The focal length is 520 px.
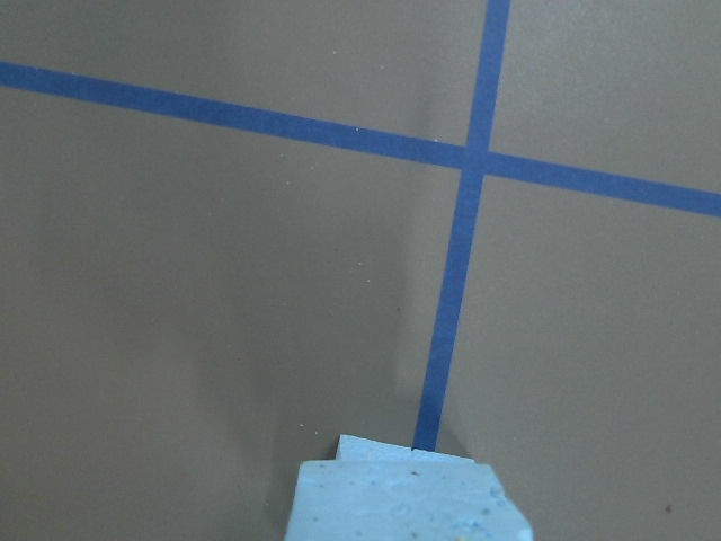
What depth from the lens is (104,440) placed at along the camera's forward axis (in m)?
0.22

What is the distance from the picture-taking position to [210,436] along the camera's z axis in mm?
221

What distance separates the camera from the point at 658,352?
22.9cm

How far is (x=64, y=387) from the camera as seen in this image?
0.22 m

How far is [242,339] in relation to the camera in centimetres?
22.1

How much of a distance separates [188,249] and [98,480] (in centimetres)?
10.4

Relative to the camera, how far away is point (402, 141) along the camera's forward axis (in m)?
0.22

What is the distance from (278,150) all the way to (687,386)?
0.675ft

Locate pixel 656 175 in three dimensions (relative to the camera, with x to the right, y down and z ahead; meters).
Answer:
(0.129, -0.042, 0.227)

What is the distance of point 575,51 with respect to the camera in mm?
225

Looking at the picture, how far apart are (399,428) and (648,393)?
0.11m

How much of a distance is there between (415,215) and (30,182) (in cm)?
16.0

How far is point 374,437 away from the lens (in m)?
0.22

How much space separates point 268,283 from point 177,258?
39mm

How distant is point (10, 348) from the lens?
0.709ft

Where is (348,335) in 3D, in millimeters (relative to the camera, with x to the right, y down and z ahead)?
(-5, 27, 223)

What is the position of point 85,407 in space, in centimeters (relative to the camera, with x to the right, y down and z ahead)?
(-11.5, 5.6, 21.8)

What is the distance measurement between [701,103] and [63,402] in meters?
0.30
